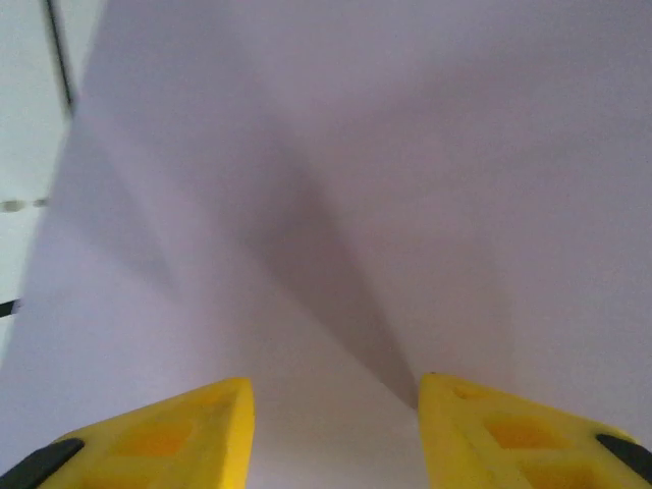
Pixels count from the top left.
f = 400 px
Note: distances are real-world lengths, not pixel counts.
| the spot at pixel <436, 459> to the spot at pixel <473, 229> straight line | 5 cm. |
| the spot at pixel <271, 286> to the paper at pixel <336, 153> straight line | 4 cm. |
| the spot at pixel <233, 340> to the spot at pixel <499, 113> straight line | 9 cm. |
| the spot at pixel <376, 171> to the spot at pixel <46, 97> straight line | 10 cm. |
